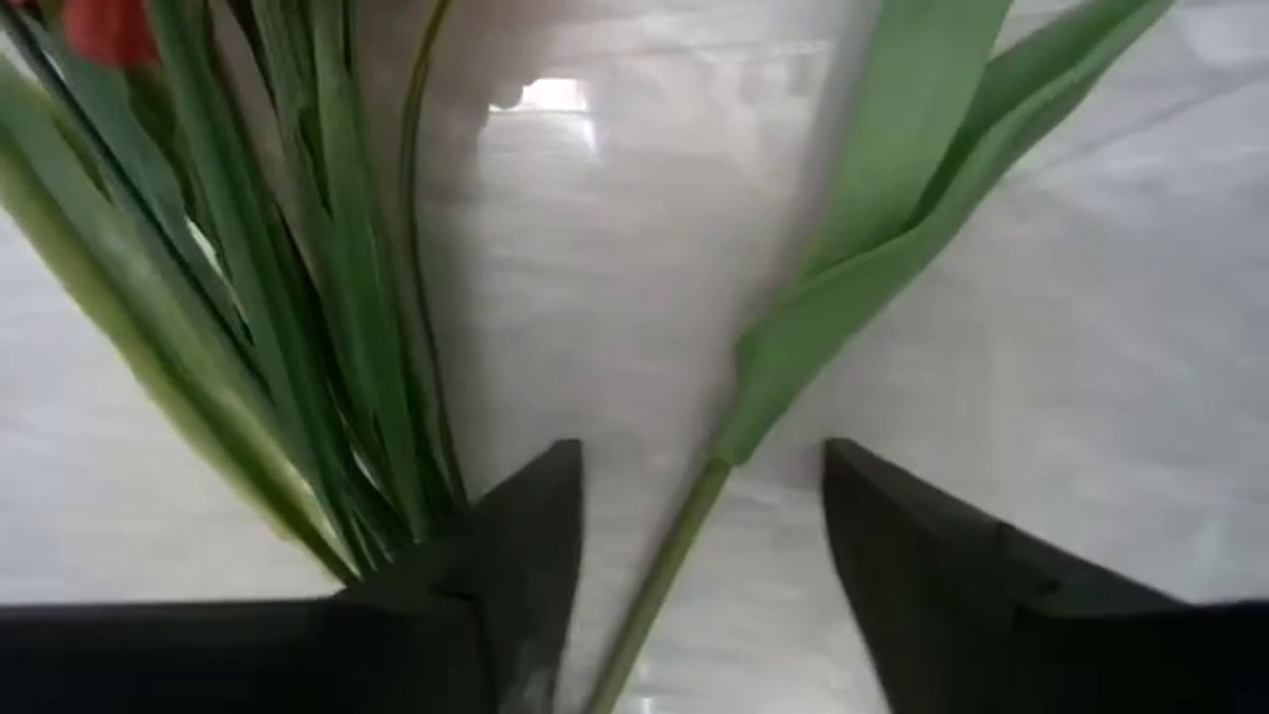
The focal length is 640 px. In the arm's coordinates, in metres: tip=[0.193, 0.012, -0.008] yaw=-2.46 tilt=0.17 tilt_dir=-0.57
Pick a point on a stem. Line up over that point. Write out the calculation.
Stem: pixel (706, 486)
Where the gripper would land: (704, 469)
Gap right in the picture ≈ 0.000 m
Gap up in the picture ≈ -0.003 m
Picture right, in the arm's axes = (cos(yaw), sin(yaw)) = (cos(-2.46), sin(-2.46)) = (-0.777, -0.630)
Picture up, in the arm's axes = (-sin(yaw), cos(yaw)) = (0.630, -0.777)
Move = gap right × picture right + gap up × picture up = 0.000 × (-0.777, -0.630) + (-0.003) × (0.630, -0.777) = (-0.002, 0.002) m
New position = tip + move = (0.193, 0.012) + (-0.002, 0.002) = (0.191, 0.014) m
Length of the move = √((-0.002)² + 0.002²) = 0.003 m
Lined up already (within 0.02 m)? 0.003 < 0.02, so yes
